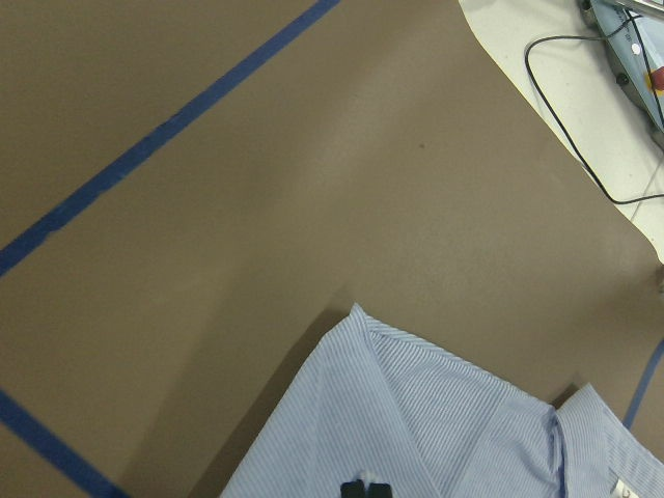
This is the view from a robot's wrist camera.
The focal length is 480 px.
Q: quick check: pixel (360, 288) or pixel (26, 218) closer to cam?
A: pixel (26, 218)
